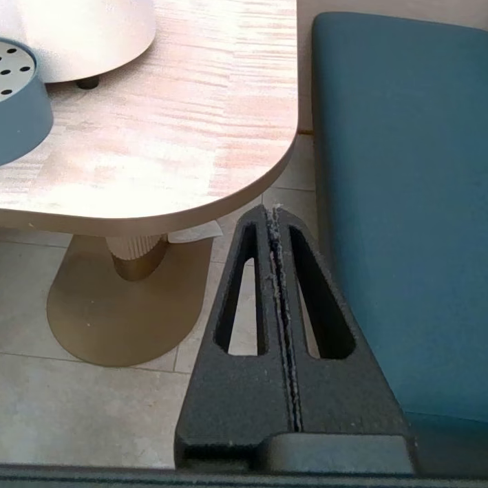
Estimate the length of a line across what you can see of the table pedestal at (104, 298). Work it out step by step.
Physical span ≈ 38.2 cm
Edge pixels: (49, 294), (201, 305)
Span in pixels = √((201 − 49)² + (305 − 294)²) = 152 px
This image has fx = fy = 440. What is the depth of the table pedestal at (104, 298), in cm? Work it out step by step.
Depth = focal length × physical span ÷ span in pixels = 440 × 38.2 ÷ 152 = 110.6 cm
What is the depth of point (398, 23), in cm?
119.0
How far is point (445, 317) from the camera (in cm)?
59.3
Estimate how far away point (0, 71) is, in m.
0.339
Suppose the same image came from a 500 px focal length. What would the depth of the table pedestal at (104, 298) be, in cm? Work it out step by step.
Depth = focal length × physical span ÷ span in pixels = 500 × 38.2 ÷ 152 = 125.7 cm
